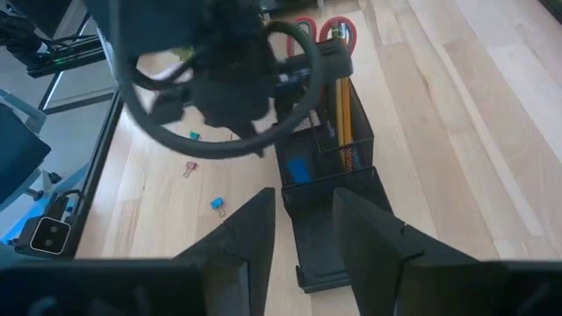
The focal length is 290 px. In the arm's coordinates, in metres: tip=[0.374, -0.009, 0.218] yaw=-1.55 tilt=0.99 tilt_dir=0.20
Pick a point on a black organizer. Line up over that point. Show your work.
Black organizer: pixel (338, 167)
Spot straight below the gripper: (347, 299)
Gap right in the picture ~ 0.009 m (measured parallel to the ground, though from here the point appears left of the landing spot)
Gap up in the picture ~ 0.121 m
Picture right, in the arm's axes = (cos(yaw), sin(yaw)) = (cos(-1.55), sin(-1.55)) = (0.021, -1.000)
Picture up, in the arm's axes = (-sin(yaw), cos(yaw)) = (1.000, 0.021)
Move = gap right * picture right + gap up * picture up = 0.009 * (0.021, -1.000) + 0.121 * (1.000, 0.021) = (0.121, -0.006) m
Goal = tip + move = (0.374, -0.009) + (0.121, -0.006) = (0.495, -0.015) m
Length of the move = sqrt(0.121**2 + (-0.006)**2) = 0.121 m
Lined up already (within 0.02 m)? 0.121 >= 0.02, so no
